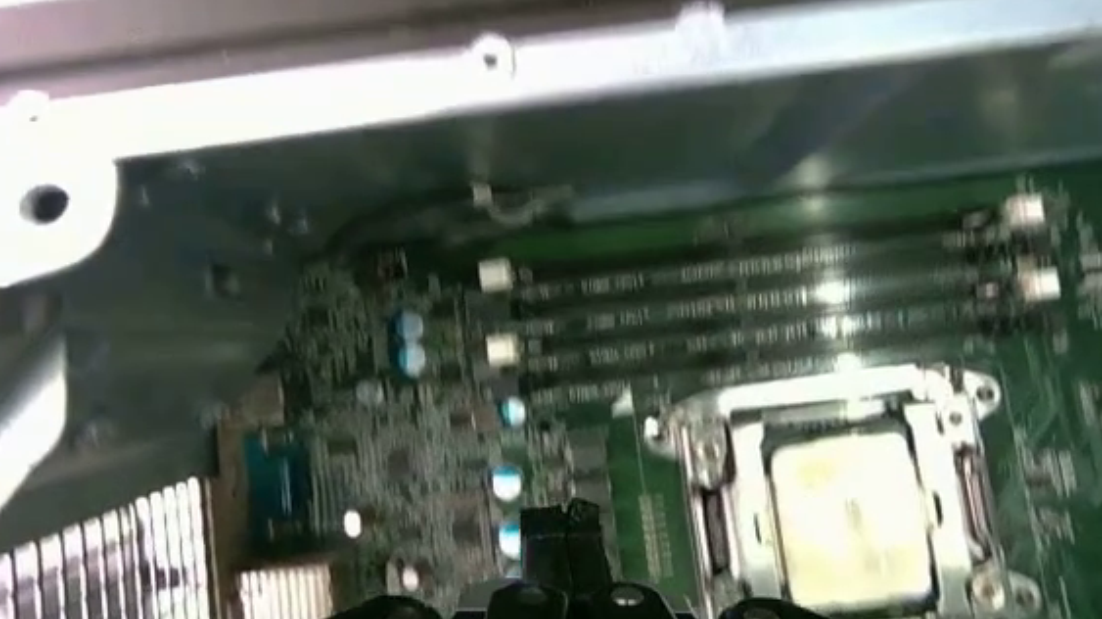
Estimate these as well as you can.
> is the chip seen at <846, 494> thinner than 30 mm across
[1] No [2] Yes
1
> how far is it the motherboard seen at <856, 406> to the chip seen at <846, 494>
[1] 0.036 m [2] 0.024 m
2
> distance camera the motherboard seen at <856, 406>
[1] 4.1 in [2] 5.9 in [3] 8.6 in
3
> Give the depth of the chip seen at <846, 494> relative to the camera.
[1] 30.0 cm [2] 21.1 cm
2
